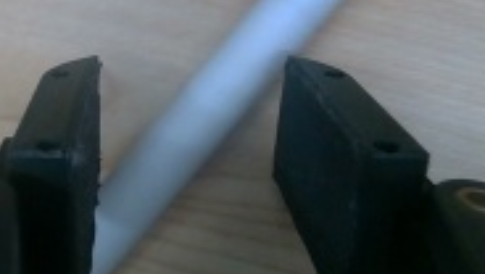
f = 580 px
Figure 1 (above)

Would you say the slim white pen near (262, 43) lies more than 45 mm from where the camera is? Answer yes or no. yes
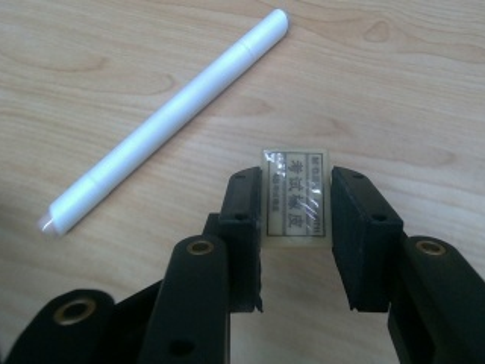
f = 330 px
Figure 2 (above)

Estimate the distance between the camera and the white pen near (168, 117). 149 mm
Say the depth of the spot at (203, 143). 153 mm
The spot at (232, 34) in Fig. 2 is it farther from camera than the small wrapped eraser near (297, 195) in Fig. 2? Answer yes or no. yes
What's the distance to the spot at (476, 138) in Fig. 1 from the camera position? 121 mm
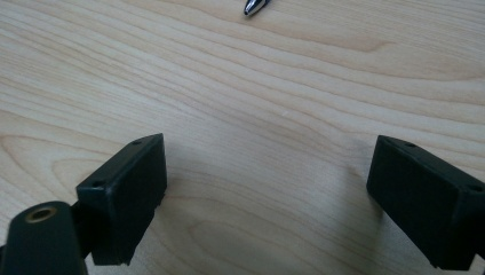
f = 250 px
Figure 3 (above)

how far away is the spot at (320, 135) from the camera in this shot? 111 mm
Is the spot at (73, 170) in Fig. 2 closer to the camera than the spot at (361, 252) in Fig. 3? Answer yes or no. no
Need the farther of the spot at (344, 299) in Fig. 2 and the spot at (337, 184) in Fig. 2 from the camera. the spot at (344, 299) in Fig. 2
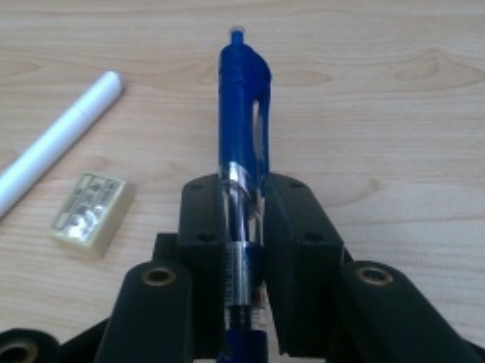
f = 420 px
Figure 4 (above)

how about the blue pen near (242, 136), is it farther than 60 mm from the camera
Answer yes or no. yes
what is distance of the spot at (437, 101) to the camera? 192 mm
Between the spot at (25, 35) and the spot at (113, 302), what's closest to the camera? the spot at (113, 302)
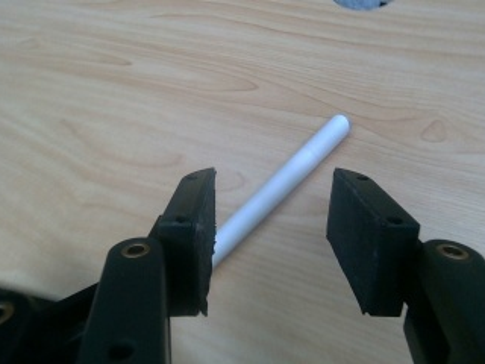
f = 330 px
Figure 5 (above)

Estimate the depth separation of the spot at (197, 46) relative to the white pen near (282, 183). 64 mm
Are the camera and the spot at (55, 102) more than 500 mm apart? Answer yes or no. no
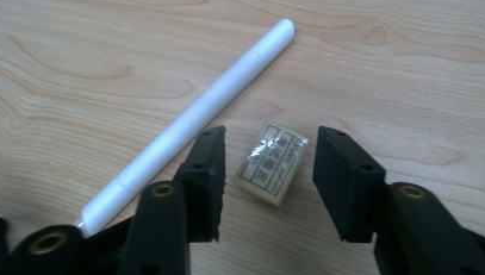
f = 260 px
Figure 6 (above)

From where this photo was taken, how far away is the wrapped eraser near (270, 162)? 111 mm
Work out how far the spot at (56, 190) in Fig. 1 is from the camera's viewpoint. 70 mm
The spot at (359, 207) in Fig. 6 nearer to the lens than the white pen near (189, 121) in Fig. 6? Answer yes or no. yes
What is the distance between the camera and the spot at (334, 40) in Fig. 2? 163 mm
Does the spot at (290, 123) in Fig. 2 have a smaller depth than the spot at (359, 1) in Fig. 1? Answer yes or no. no
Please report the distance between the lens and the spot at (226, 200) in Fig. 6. 120 mm
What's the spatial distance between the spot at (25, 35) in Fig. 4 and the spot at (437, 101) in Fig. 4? 235 mm
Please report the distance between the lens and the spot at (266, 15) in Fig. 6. 156 mm
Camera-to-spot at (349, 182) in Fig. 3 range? 101 mm
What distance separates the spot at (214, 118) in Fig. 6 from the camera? 136 mm
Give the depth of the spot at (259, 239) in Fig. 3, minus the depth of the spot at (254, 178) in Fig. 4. -20 mm
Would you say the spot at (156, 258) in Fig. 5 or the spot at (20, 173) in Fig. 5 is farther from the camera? the spot at (20, 173) in Fig. 5
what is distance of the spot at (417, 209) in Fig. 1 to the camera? 77 mm
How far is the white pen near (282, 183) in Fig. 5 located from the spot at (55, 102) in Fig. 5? 178 mm
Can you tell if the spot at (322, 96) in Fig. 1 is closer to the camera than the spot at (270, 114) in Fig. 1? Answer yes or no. yes
